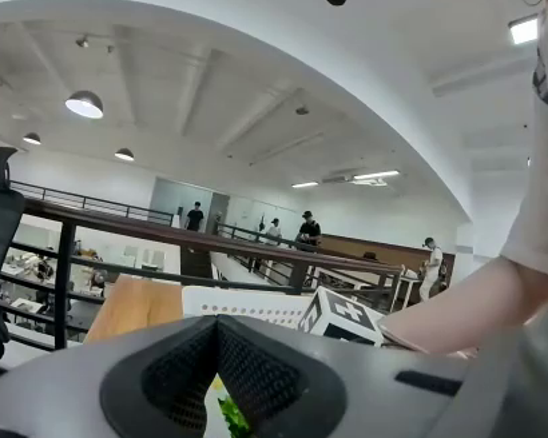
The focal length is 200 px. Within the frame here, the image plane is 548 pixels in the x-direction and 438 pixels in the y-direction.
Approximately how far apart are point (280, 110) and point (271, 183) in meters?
3.263

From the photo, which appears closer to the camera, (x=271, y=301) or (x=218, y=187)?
(x=271, y=301)

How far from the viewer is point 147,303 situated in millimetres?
530

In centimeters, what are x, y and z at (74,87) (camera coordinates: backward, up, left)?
(-264.5, 319.4, 433.3)

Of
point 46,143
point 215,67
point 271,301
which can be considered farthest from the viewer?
point 46,143

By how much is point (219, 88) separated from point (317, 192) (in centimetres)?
466.5

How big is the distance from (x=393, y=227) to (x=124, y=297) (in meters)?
5.978

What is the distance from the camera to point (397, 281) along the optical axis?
1909 mm

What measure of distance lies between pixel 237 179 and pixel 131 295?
6532mm

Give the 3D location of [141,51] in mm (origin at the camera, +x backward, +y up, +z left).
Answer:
(-2350, 2974, 2059)

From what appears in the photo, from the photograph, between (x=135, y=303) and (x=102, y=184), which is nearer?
(x=135, y=303)

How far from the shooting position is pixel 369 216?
18.950 feet

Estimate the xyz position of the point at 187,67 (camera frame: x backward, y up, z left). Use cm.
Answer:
(-293.2, 281.7, 139.4)

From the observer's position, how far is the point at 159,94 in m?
3.644

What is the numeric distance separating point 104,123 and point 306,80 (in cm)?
649.2

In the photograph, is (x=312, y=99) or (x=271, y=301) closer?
(x=271, y=301)

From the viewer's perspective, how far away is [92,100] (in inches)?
62.10

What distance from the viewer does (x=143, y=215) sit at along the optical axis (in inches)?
219.07

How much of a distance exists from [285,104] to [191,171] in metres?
3.838

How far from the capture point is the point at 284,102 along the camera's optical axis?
11.937 ft

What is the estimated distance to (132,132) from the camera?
16.194 ft

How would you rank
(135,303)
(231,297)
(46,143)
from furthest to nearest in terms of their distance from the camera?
(46,143)
(135,303)
(231,297)

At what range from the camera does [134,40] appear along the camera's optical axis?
207.9cm
